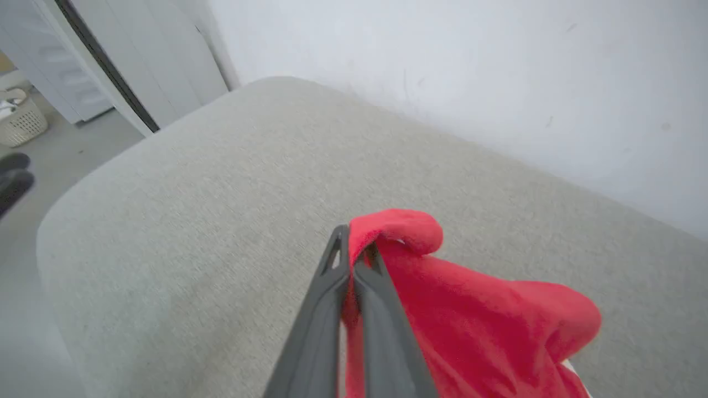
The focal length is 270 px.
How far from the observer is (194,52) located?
87.4 cm

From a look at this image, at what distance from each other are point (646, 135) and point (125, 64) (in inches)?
44.84

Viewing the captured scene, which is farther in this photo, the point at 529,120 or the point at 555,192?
the point at 529,120

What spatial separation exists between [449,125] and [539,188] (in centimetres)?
30.3

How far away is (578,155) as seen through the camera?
0.416 m

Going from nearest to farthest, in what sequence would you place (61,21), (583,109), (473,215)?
1. (473,215)
2. (583,109)
3. (61,21)

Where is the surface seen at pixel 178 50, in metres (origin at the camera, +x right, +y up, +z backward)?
(-0.552, 0.527, -0.825)

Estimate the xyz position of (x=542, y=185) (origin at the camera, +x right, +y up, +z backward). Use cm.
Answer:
(19.6, 3.5, -28.0)

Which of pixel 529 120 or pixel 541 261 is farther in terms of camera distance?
pixel 529 120

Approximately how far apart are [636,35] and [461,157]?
23.7 cm

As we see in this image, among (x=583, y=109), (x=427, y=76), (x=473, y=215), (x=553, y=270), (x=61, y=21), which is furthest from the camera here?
(x=61, y=21)

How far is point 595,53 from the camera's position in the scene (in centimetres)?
32.4

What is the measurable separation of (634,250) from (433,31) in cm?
41.3

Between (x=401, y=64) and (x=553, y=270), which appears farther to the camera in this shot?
(x=401, y=64)

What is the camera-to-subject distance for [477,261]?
23.1 cm

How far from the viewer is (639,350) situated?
0.170 meters

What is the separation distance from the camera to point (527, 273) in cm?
21.7

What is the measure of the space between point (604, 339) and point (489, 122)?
1.314ft

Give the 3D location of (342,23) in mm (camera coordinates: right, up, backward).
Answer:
(-26, 397, -544)

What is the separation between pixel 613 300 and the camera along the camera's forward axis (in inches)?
7.62

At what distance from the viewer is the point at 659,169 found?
0.355m

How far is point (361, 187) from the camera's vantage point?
308 mm

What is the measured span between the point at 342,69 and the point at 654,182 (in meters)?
0.606
